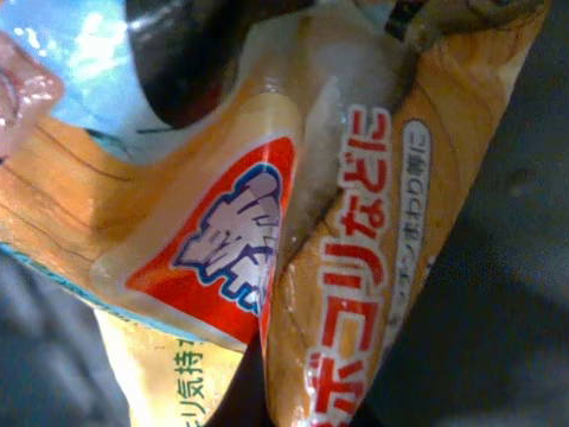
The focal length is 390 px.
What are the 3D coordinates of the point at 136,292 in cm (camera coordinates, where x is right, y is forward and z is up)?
(-3.4, 8.9, -1.8)

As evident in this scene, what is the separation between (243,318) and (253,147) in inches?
1.65

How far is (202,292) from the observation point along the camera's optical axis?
0.09 metres

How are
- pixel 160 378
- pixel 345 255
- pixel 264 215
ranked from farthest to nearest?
pixel 160 378 > pixel 264 215 > pixel 345 255

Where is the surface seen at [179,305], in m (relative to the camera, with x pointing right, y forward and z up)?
(-0.025, 0.092, -0.022)

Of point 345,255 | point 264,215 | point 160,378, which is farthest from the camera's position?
point 160,378

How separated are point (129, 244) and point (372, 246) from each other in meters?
0.05

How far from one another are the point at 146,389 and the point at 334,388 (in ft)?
0.25

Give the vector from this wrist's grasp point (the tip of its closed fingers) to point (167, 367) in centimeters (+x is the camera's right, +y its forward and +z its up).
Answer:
(-3.7, 1.8, -1.1)

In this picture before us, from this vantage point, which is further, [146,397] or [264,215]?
[146,397]

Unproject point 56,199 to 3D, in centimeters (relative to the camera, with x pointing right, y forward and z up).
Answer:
(-4.5, 7.8, 0.3)

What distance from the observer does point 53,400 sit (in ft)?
0.46

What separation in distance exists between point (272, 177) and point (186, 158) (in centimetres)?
1.8

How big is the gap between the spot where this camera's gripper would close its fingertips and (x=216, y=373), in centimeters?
2.9

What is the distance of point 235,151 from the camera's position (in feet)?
0.26

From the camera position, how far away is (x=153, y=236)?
0.09 metres

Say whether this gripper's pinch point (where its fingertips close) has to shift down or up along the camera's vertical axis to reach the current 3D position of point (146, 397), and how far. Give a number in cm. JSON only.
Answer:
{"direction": "down", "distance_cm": 2.2}

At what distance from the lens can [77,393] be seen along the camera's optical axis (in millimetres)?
141

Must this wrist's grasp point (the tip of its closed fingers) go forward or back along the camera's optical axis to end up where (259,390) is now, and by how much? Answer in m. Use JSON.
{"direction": "back", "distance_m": 0.029}

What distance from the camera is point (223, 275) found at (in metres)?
0.09

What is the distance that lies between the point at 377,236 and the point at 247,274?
0.04 metres

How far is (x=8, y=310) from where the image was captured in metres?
0.14

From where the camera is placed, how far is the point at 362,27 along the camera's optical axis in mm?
70

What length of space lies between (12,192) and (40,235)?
1.0cm

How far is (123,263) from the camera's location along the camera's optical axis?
0.282 feet

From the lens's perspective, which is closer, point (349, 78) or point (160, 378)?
point (349, 78)

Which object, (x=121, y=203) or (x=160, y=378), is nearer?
(x=121, y=203)
